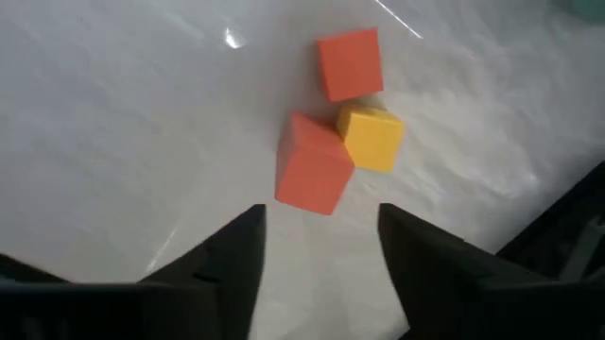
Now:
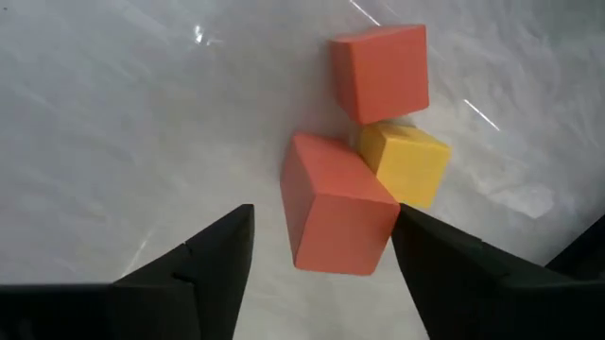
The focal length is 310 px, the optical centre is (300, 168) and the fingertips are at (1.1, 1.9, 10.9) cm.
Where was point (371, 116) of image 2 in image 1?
[338, 97]
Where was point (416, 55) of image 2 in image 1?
[372, 49]
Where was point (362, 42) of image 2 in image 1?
[332, 40]
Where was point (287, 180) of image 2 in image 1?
[282, 150]
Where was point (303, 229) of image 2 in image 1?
[284, 174]
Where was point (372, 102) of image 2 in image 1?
[339, 87]
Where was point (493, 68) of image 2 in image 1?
[447, 61]
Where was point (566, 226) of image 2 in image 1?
[529, 204]
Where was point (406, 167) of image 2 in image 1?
[367, 138]
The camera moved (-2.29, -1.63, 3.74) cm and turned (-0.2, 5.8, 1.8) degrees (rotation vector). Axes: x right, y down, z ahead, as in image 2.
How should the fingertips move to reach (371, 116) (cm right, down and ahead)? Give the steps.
In image 1: (338, 97)
Lens distortion: small
Without the rotation = (338, 97) rotated by (0.2, -5.8, -1.8) degrees = (304, 96)
Disparity in x = 304 - 371 = -67 px
Pixels from centre = 304 - 300 = 4 px
Depth = (focal length * move right - pixels from centre * move ahead) / disparity = (310 * (-2.29) - 4 * 3.74) / (-67) = (-709.9 - 14.96) / (-67) = -724.86 / (-67) = 10.8 cm
Right of the camera = (x - centre x) * depth / focal length = (371 - 300) * 10.8 / 310 = 2.5 cm
Down from the camera = (y - centre y) * depth / focal length = (116 - 168) * 10.8 / 310 = -1.8 cm
Offset = (right, down, depth) - fingertips = (2.5, -1.8, 10.8) - (1.1, 1.9, 10.9) = (1.4, -3.7, -0.1) cm
Between the fingers? no
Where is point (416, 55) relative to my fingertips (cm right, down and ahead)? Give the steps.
In image 1: (372, 49)
Lens distortion: small
Without the rotation = (372, 49) rotated by (0.2, -5.8, -1.8) degrees = (336, 48)
Disparity in x = 336 - 416 = -80 px
Pixels from centre = 336 - 300 = 36 px
Depth = (focal length * move right - pixels from centre * move ahead) / disparity = (310 * (-2.29) - 36 * 3.74) / (-80) = (-709.9 - 134.64) / (-80) = -844.54 / (-80) = 10.6 cm
Right of the camera = (x - centre x) * depth / focal length = (416 - 300) * 10.6 / 310 = 4.0 cm
Down from the camera = (y - centre y) * depth / focal length = (55 - 168) * 10.6 / 310 = -3.9 cm
Offset = (right, down, depth) - fingertips = (4.0, -3.9, 10.6) - (1.1, 1.9, 10.9) = (2.9, -5.8, -0.3) cm
Between the fingers? no
